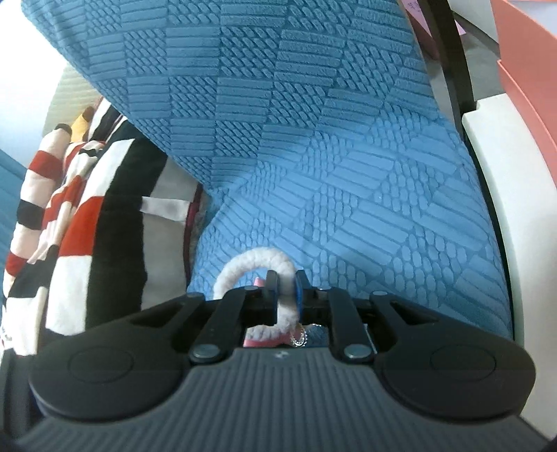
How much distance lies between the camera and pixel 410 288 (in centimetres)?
18.5

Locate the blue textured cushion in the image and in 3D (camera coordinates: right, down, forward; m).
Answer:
(348, 191), at (0.070, -0.022, 0.269)

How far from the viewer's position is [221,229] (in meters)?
0.363

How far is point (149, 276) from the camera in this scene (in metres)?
0.320

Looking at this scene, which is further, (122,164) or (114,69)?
(122,164)

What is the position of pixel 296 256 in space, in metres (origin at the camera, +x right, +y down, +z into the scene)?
(0.013, 0.048, 0.268)

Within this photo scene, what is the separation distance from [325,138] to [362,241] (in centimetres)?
15.3

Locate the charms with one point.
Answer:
(302, 339)

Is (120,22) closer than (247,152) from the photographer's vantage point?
Yes

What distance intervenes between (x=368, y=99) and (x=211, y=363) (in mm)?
290

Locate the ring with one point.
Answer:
(244, 266)

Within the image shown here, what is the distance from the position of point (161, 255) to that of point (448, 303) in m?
0.360

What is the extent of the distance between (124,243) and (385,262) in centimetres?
32.7

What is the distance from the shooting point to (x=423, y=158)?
0.762 ft

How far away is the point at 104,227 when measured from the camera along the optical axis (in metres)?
0.294

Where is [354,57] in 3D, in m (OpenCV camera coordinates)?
(0.073, -0.158, 0.219)

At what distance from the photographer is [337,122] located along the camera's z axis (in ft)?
0.975

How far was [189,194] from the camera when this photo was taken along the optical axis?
0.405 meters

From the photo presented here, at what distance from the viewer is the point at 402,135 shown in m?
0.256

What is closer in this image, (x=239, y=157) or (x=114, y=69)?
(x=114, y=69)

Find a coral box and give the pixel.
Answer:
[522, 52]
